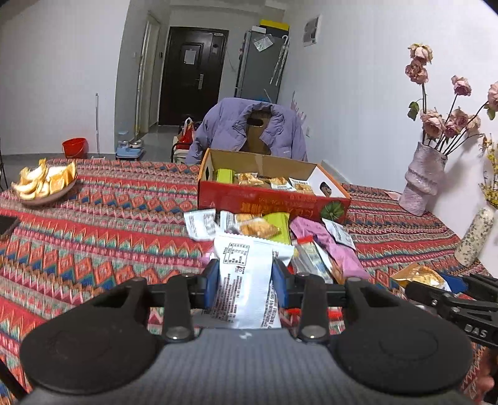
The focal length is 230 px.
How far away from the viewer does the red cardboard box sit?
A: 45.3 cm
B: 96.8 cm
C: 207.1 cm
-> A
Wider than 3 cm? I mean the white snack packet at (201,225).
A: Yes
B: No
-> A
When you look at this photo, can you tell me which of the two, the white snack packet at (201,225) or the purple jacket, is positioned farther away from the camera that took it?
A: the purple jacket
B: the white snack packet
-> A
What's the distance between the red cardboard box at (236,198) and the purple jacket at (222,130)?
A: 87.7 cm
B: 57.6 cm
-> A
